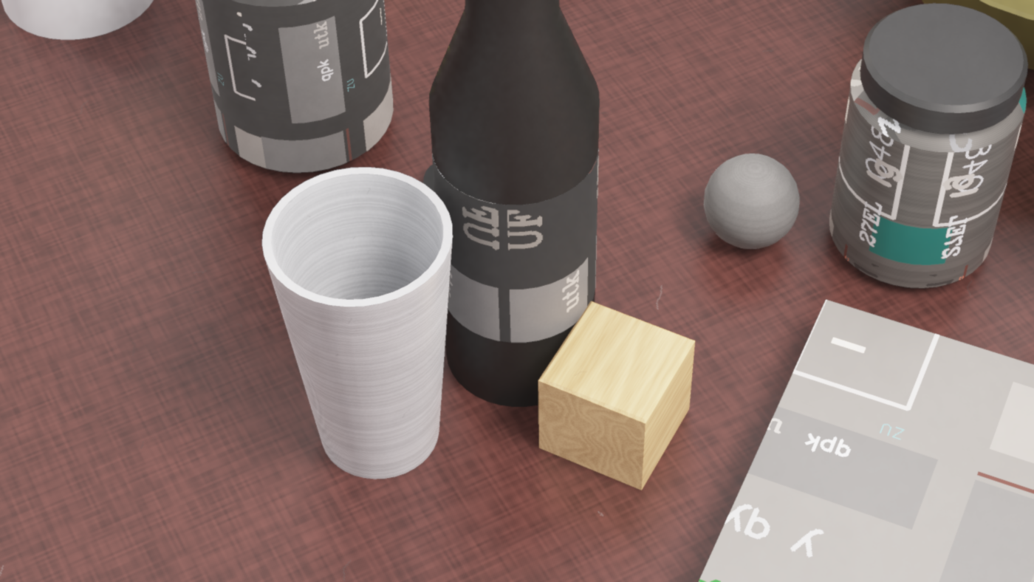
- lens-to-block seen at (615,394) distance (cm): 69.6
- the jar seen at (928,145) depth from viewpoint (cm): 72.0
- the cup seen at (368,341) compared to the ball seen at (751,201), nearer: cup
- the spot at (856,168) distance to camera (cm): 75.3
- distance camera to the spot at (968,120) (cm): 71.1
- the spot at (604,170) depth (from camera) (cm): 83.4
- the spot at (950,272) distance to camera (cm): 77.4
